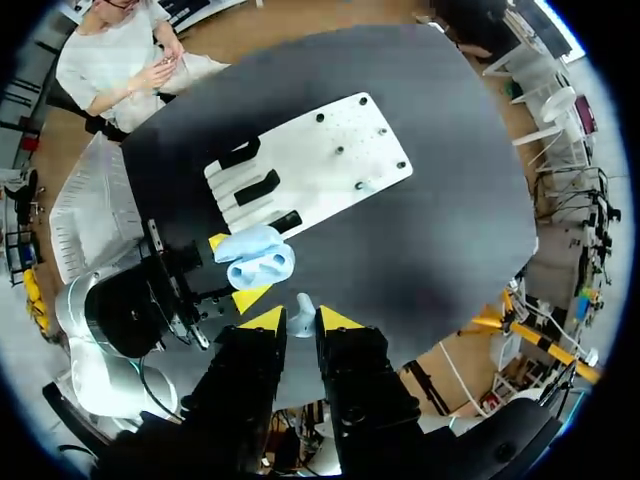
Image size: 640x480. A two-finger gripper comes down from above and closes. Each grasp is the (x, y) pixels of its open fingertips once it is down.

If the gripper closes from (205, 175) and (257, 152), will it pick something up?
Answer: No

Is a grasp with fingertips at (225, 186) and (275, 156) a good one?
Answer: No

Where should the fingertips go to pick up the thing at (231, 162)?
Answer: [[237, 145], [248, 168]]

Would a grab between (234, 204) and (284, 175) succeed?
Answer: Yes

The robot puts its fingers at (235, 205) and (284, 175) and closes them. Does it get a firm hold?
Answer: Yes

